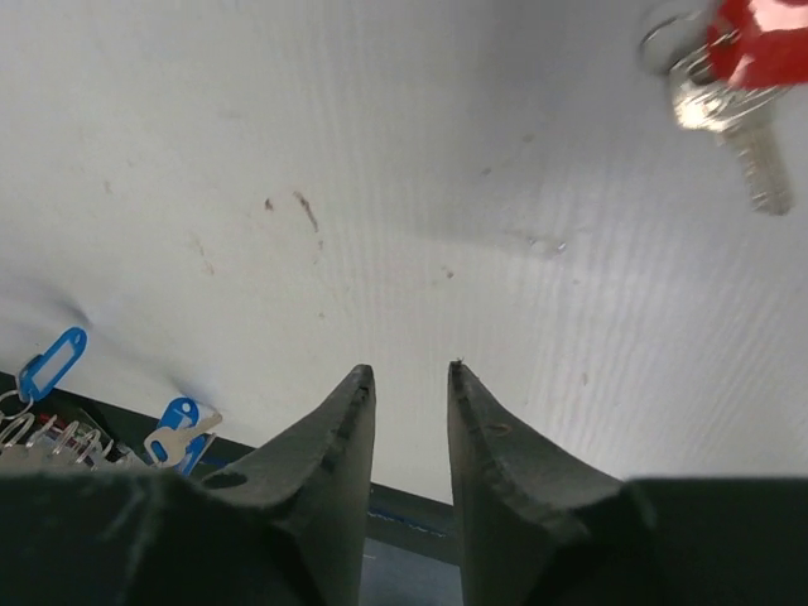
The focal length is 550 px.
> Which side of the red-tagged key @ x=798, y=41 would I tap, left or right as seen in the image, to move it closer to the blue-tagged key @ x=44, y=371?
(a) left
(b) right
(b) right
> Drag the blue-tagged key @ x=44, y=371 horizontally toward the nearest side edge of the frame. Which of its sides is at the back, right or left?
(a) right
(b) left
(a) right
